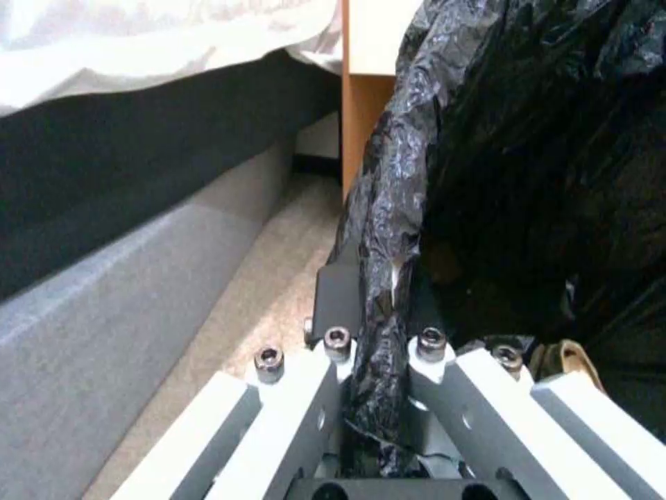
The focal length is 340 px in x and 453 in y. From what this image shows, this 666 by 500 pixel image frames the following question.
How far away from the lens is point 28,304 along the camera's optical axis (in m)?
0.300

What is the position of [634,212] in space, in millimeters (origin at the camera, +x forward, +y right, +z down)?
(178, 158, -15)

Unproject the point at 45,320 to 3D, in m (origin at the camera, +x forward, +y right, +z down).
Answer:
(0.305, -0.262, 0.047)

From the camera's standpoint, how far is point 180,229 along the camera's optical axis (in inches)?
18.64

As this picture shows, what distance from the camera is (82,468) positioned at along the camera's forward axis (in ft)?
1.179

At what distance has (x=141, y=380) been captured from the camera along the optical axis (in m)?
0.432

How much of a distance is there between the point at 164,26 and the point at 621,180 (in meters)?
0.369

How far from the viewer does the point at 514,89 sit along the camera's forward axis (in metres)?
0.149

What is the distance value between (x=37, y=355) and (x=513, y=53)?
0.398m

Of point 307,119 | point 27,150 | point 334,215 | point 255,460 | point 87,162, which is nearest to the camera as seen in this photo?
point 255,460

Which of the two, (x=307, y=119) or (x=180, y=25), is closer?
(x=180, y=25)

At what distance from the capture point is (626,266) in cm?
19.0

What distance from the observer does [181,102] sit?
15.81 inches

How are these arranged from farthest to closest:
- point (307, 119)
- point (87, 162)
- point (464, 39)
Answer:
point (307, 119), point (87, 162), point (464, 39)

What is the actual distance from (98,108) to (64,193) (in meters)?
0.066

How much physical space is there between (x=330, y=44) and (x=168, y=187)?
36.8 cm

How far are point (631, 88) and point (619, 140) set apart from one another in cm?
2.1

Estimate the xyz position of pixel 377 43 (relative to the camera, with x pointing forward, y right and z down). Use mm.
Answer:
(597, 75, -275)

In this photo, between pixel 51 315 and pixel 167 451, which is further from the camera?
pixel 51 315

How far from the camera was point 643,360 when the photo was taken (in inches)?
7.63

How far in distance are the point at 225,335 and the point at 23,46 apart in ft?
1.256

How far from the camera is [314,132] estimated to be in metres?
1.076

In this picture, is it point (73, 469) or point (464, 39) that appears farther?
point (73, 469)
